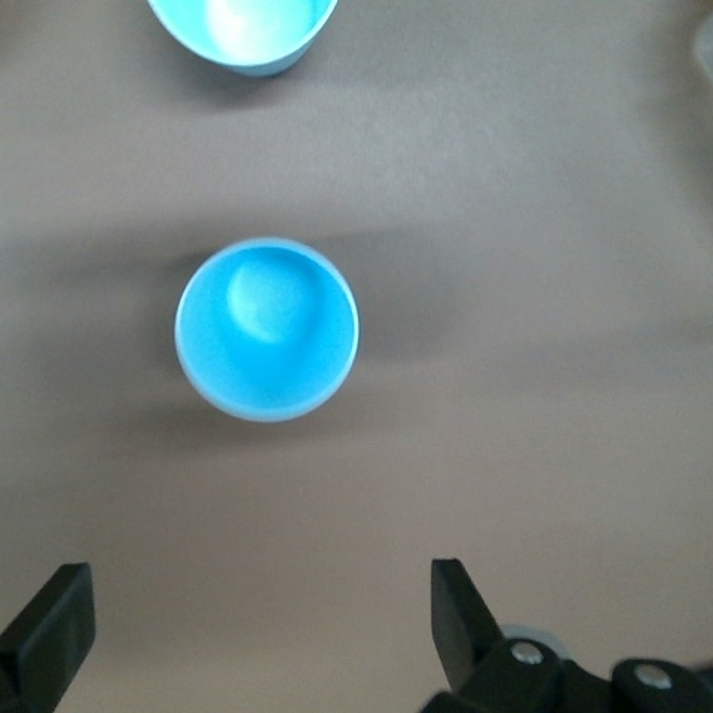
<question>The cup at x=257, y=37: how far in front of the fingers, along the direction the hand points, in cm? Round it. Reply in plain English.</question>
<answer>For the fingertips to be even with the cup at x=257, y=37, the arm must advance 14 cm.</answer>
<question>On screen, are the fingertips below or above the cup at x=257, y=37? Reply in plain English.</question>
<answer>In the photo, the fingertips are below the cup at x=257, y=37.</answer>
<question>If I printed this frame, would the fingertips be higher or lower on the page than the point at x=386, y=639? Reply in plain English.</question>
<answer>In the frame, the fingertips appear higher than the point at x=386, y=639.</answer>
